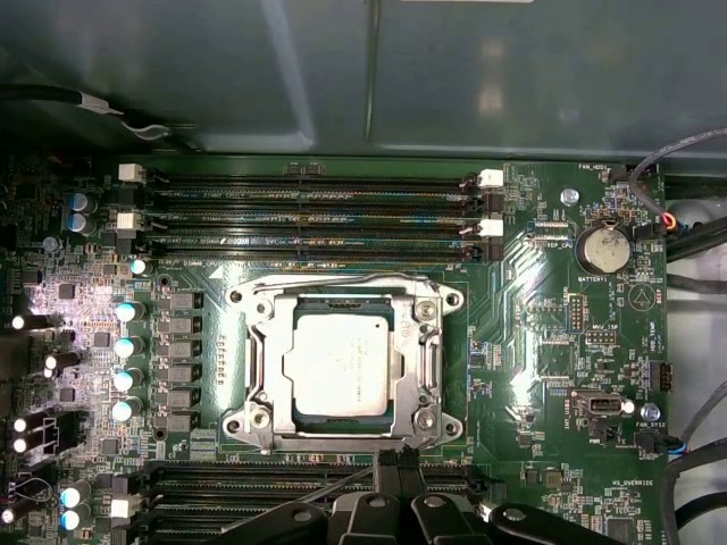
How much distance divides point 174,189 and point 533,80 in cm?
14.8

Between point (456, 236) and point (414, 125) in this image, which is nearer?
point (414, 125)

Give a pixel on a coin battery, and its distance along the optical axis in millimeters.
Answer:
[602, 246], 192 millimeters

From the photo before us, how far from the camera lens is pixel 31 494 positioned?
0.586 ft

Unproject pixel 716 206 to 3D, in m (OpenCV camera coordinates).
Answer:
(0.172, -0.035, 0.216)

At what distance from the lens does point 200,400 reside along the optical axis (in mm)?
194

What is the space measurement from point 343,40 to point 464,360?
0.135 metres

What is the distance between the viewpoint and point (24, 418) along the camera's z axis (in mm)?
182

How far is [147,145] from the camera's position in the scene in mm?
193

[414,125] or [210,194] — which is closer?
[414,125]

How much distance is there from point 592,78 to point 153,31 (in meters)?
0.125

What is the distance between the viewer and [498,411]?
0.640 ft

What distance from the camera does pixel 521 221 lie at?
199 millimetres

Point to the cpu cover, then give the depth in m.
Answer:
(429, 340), 0.190 m

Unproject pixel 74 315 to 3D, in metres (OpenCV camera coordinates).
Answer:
(-0.126, 0.016, 0.195)

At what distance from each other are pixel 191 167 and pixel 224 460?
0.422 feet

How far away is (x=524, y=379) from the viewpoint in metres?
0.196

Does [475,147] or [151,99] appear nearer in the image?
[151,99]

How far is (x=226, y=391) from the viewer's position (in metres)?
0.194
